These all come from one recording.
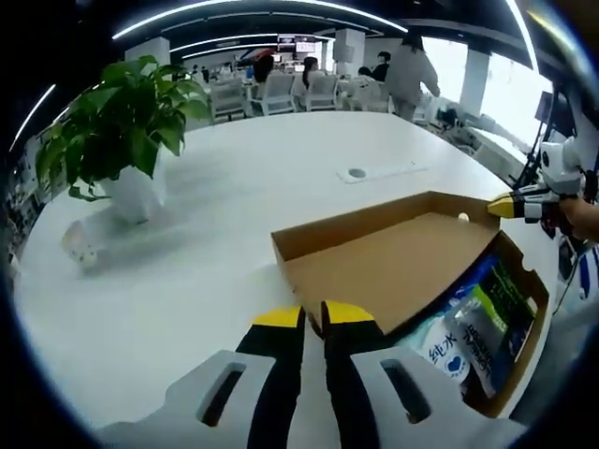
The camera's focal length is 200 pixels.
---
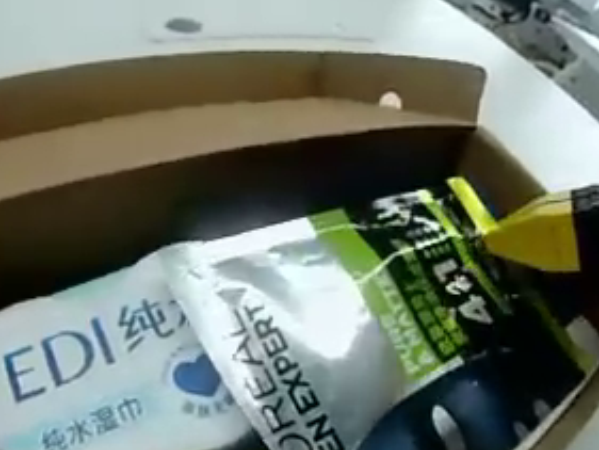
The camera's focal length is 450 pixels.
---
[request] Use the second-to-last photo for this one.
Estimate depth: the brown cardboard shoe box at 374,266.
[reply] Depth: 7.9 in.
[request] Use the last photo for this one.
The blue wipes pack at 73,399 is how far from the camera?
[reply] About 4.5 in from the camera.
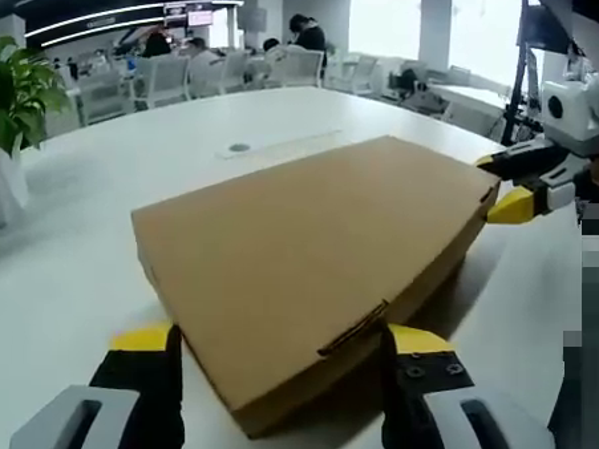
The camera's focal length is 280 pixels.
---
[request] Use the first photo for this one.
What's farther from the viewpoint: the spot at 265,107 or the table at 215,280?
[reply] The spot at 265,107 is more distant.
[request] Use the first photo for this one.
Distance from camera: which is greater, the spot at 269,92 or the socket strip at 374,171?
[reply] The spot at 269,92.
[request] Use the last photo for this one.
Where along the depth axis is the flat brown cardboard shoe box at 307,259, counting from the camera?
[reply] Estimated at 5.6 in.
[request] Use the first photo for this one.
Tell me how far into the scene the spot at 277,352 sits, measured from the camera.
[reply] Roughly 2.5 in.
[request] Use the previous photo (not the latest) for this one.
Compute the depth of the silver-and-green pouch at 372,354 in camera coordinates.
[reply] 5.7 in or so.
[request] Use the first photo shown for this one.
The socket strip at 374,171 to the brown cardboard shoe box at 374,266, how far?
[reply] It's about 12.2 in.
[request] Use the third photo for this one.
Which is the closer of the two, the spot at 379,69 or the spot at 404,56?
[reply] The spot at 379,69 is in front.
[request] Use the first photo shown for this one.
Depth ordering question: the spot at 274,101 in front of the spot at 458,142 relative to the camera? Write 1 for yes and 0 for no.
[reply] 1
